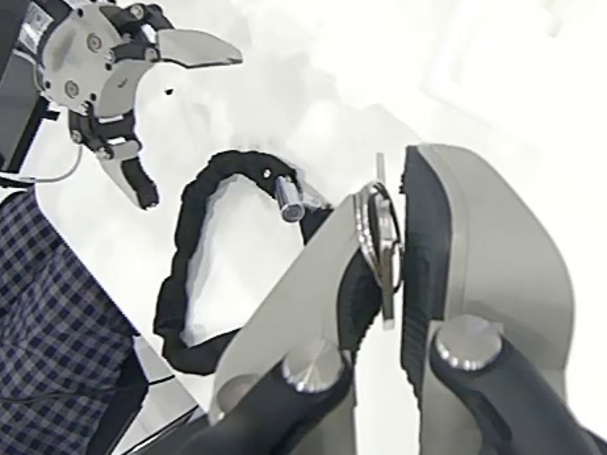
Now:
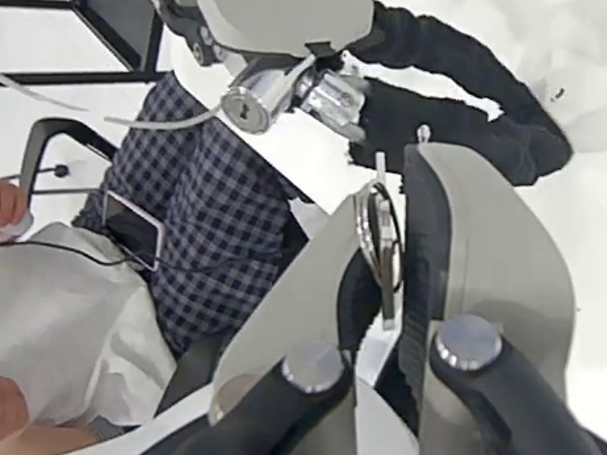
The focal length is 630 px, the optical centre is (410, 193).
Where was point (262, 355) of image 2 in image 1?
on the gripper
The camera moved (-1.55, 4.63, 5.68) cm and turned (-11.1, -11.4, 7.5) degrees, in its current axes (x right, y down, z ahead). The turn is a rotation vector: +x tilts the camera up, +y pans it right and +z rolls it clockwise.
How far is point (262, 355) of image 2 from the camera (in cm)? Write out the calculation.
In image 1: it moves with the camera, so can't triangulate
Depth by eye ≈ 9.3 cm
